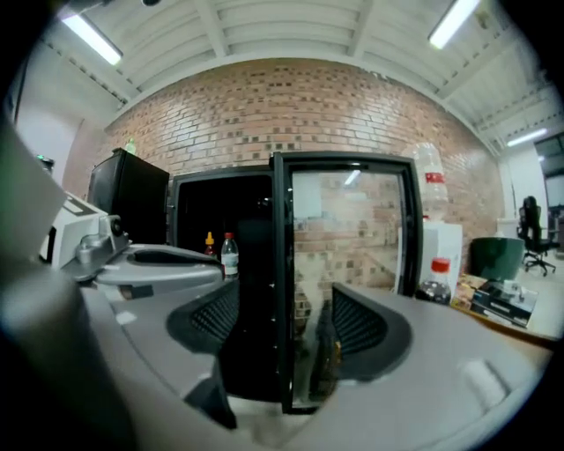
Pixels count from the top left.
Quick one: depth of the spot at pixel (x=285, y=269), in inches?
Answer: 11.1
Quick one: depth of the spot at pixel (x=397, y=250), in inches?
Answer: 11.2
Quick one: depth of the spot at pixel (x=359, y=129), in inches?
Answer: 29.3
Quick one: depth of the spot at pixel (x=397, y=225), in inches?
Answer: 11.3
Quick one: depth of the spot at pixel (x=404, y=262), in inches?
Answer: 10.6
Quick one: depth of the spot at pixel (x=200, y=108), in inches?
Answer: 30.1
